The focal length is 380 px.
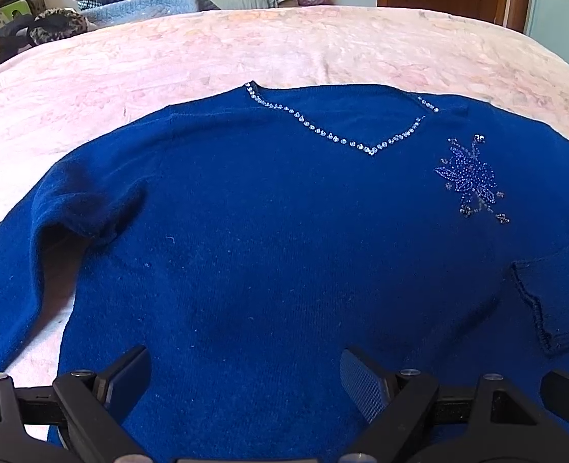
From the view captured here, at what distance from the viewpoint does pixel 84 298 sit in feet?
0.71

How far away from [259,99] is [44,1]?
108.29 inches

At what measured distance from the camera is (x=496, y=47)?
566 millimetres

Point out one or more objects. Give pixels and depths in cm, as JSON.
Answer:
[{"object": "dark blue V-neck sweater", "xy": [251, 238], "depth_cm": 24.8}, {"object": "pink bedspread", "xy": [200, 54], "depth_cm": 49.9}]

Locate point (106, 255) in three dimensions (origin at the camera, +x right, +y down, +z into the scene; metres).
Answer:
(-0.120, 0.015, 0.240)

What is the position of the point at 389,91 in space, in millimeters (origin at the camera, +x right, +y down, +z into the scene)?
(117, -153, 388)

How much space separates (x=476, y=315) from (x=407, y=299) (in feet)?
0.15

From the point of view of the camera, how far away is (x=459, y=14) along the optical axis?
204.4 cm

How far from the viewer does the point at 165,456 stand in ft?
0.50

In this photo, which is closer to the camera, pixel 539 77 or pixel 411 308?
pixel 411 308

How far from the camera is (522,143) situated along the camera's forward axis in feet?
1.07

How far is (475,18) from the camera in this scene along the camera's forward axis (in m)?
2.04

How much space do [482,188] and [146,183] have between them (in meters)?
0.27

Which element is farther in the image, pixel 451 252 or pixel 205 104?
pixel 205 104

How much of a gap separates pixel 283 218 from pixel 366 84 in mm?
226

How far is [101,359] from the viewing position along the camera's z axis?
7.39 inches

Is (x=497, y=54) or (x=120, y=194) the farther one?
(x=497, y=54)

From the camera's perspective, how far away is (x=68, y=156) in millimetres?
316
